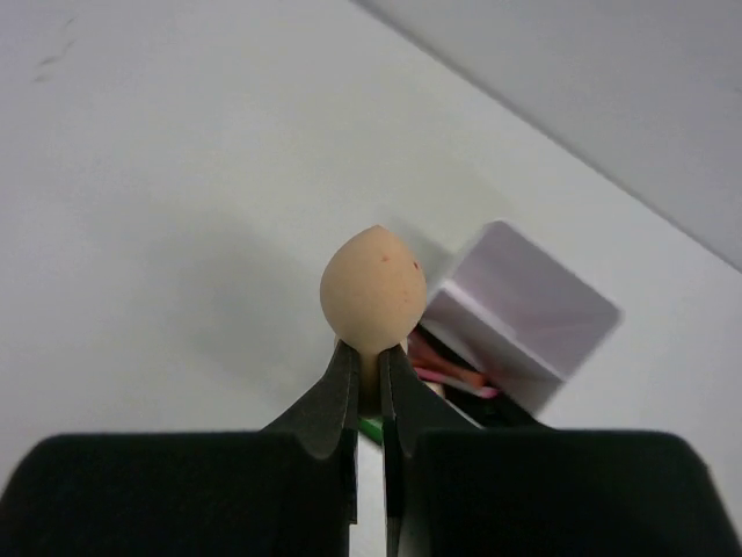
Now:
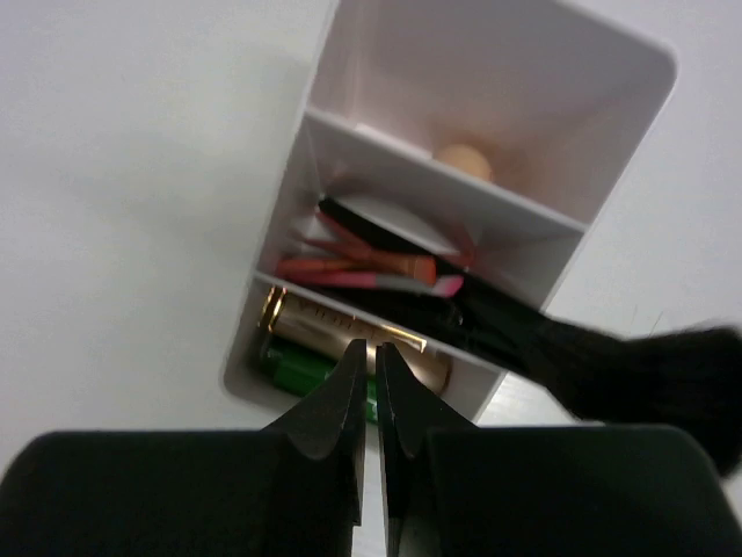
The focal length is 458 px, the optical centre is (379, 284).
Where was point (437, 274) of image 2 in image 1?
[482, 385]
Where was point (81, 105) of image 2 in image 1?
[275, 221]
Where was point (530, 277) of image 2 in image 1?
[530, 399]
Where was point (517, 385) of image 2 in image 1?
hidden
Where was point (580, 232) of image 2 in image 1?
[561, 381]
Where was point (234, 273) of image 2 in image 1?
hidden
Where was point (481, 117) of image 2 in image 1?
[519, 299]
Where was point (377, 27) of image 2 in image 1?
[478, 249]
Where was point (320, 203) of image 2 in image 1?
hidden
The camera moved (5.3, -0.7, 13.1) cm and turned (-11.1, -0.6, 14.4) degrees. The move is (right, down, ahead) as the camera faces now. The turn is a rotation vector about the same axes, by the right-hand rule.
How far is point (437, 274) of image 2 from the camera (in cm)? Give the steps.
Same point in image 1: (482, 385)
Lens distortion: small
With the camera's turn undone = (482, 385) rotated by (11.1, 0.6, -14.4) degrees = (496, 267)
Disparity in x = 496 − 437 = 59 px
Pixels from centre = 496 − 379 = 117 px
Depth = (focal length × move right − pixels from centre × move ahead) / disparity = (458 × 5.3 − 117 × 13.1) / 59 = (2427.4 − 1532.7) / 59 = 894.7 / 59 = 15.2 cm
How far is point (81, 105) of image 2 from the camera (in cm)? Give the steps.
Same point in image 1: (275, 221)
Lens distortion: small
With the camera's turn undone = (275, 221) rotated by (11.1, 0.6, -14.4) degrees = (252, 157)
Disparity in x = 252 − 81 = 171 px
Pixels from centre = 252 − 379 = -127 px
Depth = (focal length × move right − pixels from centre × move ahead) / disparity = (458 × 5.3 − (-127) × 13.1) / 171 = (2427.4 − (-1663.7)) / 171 = 4091.1 / 171 = 23.9 cm
